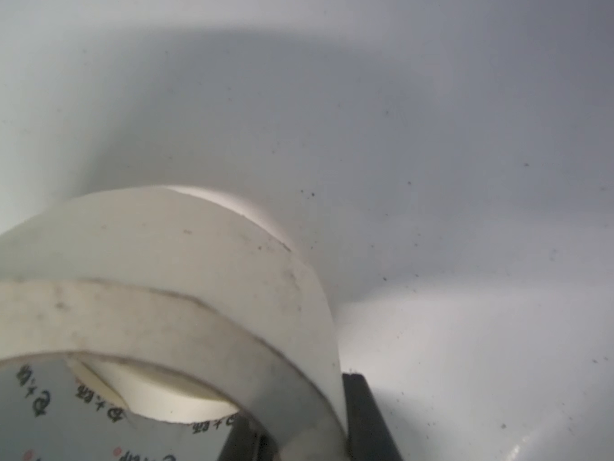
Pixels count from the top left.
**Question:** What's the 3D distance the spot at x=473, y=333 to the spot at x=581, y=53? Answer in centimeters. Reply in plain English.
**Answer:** Roughly 8.6 centimetres in a straight line.

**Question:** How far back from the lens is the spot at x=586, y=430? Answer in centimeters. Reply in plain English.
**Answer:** Depth: 13.1 centimetres.

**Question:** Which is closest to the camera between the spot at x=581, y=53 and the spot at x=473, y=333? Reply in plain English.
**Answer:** The spot at x=581, y=53.

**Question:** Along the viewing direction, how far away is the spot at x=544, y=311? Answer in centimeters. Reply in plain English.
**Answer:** 11.0 centimetres or so.

